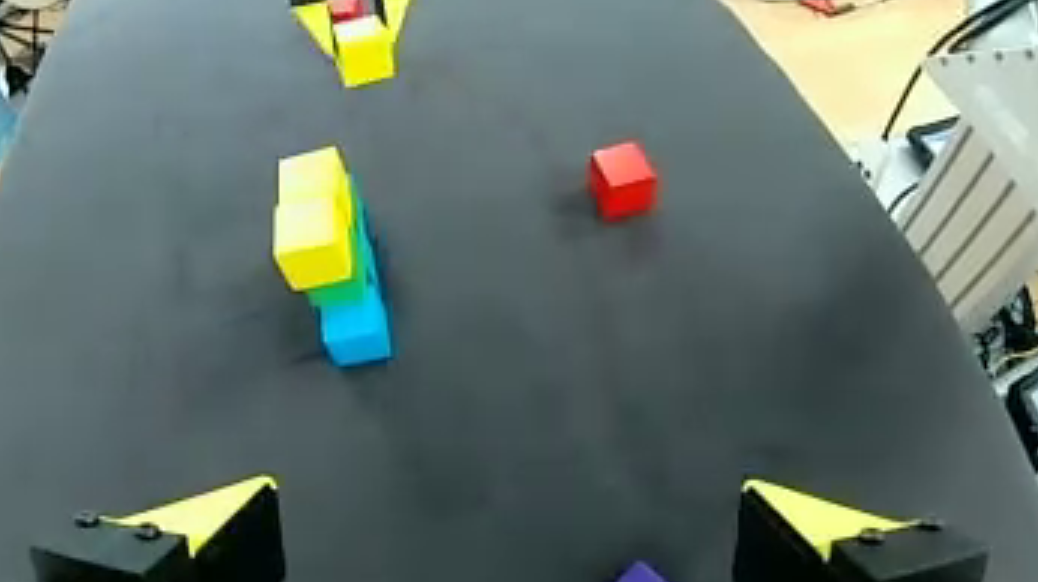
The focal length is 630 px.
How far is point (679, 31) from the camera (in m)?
0.491
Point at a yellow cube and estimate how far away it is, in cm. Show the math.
Pixel: (307, 229)
Endpoints: (309, 198), (316, 285)
Size in pixels = √((316 - 309)² + (285 - 198)²) = 87 px
Physical size ≈ 4.1 cm
Depth = focal length · physical size / size in pixels = 630 · 4.1 / 87 = 29.7 cm
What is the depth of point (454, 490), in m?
0.296
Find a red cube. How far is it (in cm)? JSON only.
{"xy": [619, 169], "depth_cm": 36.7}
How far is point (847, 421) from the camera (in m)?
0.302
